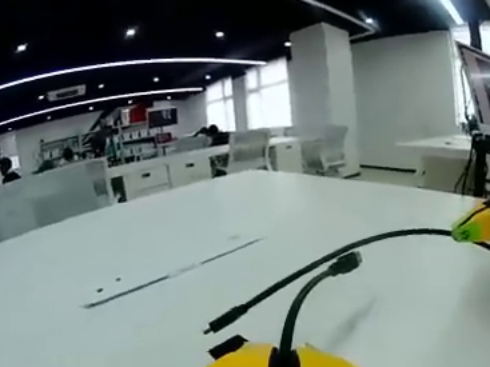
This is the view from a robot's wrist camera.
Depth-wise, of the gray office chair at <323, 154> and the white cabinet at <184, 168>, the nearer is the white cabinet.
